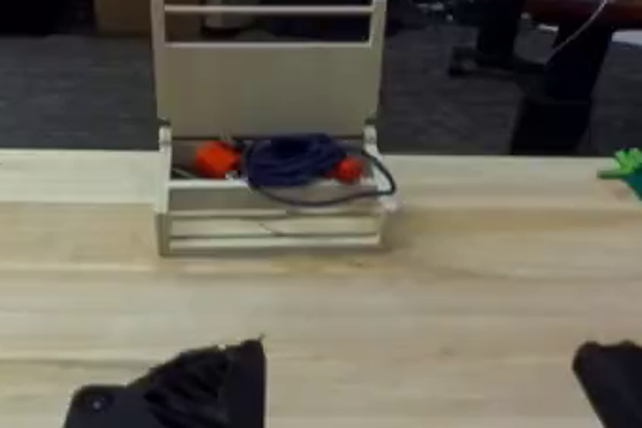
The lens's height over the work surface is 346 mm.
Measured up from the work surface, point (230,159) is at 42 mm.
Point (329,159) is 55 mm above the work surface.
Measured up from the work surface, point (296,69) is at 101 mm.
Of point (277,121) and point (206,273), point (277,121) is higher.
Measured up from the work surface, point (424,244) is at 0 mm.
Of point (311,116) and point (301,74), point (311,116) is lower.
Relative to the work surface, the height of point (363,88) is 85 mm.
